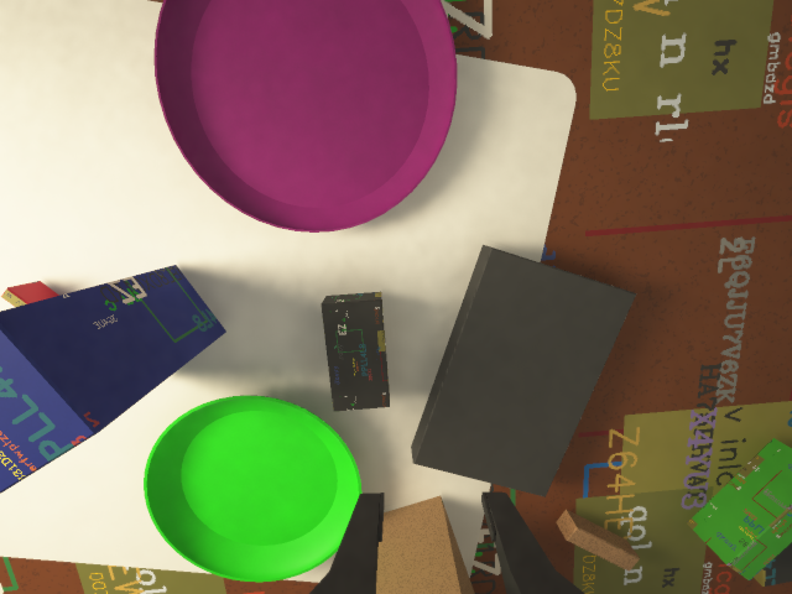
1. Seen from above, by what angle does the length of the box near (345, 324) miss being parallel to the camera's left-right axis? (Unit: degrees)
86
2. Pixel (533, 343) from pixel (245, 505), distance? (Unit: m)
0.220
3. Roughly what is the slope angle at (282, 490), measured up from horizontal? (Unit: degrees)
0
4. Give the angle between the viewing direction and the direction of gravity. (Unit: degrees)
13
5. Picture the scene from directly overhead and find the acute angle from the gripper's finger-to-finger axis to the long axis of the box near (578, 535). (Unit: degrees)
31
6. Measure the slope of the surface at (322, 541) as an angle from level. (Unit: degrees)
36
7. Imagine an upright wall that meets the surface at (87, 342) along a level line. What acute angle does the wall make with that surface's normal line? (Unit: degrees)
90
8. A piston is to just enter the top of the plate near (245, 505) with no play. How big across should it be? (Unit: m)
0.134
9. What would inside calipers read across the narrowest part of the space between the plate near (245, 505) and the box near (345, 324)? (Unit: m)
0.012
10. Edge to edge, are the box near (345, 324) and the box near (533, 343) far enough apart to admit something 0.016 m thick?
yep
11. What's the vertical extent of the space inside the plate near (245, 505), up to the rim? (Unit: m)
0.013
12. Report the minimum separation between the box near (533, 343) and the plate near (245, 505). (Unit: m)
0.035
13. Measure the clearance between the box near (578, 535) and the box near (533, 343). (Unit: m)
0.036
